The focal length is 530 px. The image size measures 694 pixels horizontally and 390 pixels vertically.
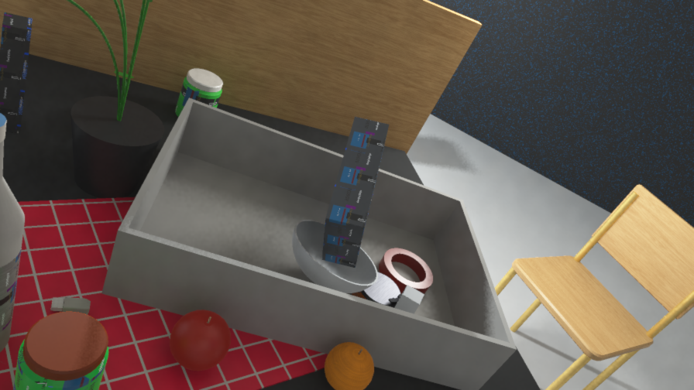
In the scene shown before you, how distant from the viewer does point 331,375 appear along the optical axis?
2.396 ft

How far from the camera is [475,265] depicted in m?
0.982

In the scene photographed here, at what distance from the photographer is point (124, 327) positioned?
693 mm

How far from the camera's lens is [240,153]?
1.046 m

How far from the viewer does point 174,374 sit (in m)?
0.671

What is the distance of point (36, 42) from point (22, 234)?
73.9cm

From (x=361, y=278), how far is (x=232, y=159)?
1.192ft

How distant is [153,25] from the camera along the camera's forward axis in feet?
3.693

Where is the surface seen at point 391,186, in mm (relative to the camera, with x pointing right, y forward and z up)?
(93, 1101, 17)

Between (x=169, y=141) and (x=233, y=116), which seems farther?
(x=233, y=116)

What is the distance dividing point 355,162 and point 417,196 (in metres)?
0.311

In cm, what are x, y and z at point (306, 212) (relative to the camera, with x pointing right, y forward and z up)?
(-8.2, 106.3, -3.5)

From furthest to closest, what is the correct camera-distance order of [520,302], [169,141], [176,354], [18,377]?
[520,302], [169,141], [176,354], [18,377]

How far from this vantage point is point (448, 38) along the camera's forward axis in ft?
4.322

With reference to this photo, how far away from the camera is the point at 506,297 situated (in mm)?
2578

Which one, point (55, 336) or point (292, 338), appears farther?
point (292, 338)

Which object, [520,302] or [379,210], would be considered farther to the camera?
[520,302]

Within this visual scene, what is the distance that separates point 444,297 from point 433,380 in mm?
218

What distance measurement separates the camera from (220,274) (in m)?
0.704

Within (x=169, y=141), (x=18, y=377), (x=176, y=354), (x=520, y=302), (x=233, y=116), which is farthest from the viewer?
(x=520, y=302)

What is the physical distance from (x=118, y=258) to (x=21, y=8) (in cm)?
67.6

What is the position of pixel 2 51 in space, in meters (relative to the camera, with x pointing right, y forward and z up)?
(-0.529, 0.806, 0.221)

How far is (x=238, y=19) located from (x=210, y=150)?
32.4 cm
